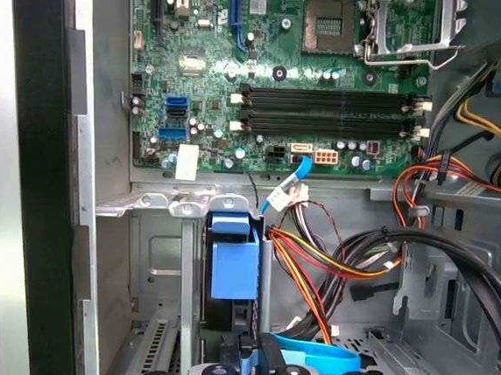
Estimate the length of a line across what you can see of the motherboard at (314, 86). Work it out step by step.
Real size ≈ 24.3 cm
Edge pixels: (131, 85), (426, 88)
Apparent size = √((426 − 131)² + (88 − 85)²) = 295 px
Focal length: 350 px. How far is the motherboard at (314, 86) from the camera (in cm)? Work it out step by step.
Depth = focal length × real size / apparent size = 350 × 24.3 / 295 = 28.8 cm
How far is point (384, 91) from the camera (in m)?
0.29
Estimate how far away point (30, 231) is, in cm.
13.6
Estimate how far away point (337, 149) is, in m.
0.29
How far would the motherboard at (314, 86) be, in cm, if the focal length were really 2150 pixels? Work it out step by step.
Depth = focal length × real size / apparent size = 2150 × 24.3 / 295 = 177.1 cm
